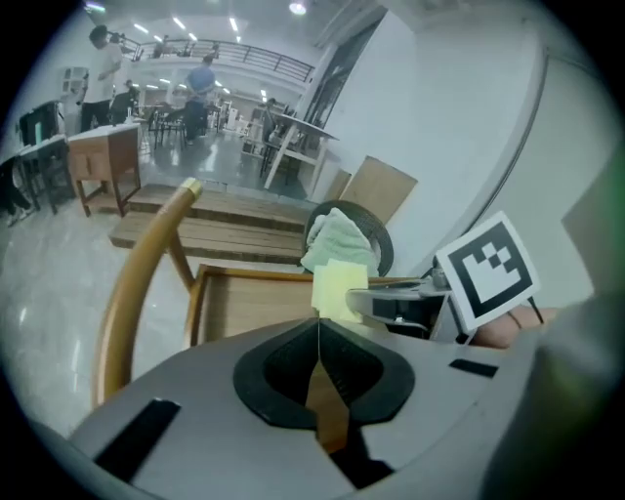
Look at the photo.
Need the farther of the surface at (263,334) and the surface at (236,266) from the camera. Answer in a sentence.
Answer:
Comparing the surface at (263,334) with the surface at (236,266), the object at greater depth is the surface at (236,266).
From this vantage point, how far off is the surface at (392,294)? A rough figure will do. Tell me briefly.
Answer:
The surface at (392,294) is at a depth of 133 millimetres.
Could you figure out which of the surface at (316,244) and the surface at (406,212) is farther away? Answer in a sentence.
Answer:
Comparing the surface at (406,212) and the surface at (316,244), the more distant object is the surface at (406,212).
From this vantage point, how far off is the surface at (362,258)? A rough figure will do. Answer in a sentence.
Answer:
Relative to the camera, the surface at (362,258) sits at a depth of 691 millimetres.
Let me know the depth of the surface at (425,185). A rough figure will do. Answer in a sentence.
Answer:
Looking through the camera, the surface at (425,185) is about 715 millimetres away.
